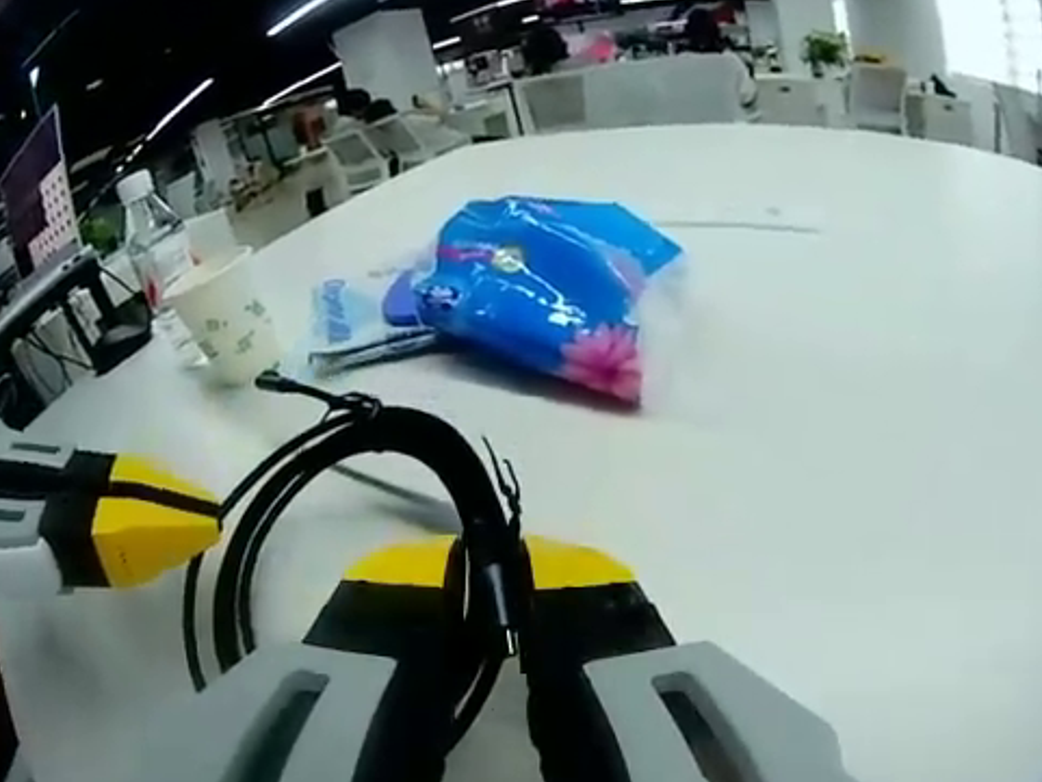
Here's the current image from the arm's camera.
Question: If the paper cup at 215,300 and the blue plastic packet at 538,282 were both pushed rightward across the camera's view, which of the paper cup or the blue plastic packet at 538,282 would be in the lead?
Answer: the blue plastic packet

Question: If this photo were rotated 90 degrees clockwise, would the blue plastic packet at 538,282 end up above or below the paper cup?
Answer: below

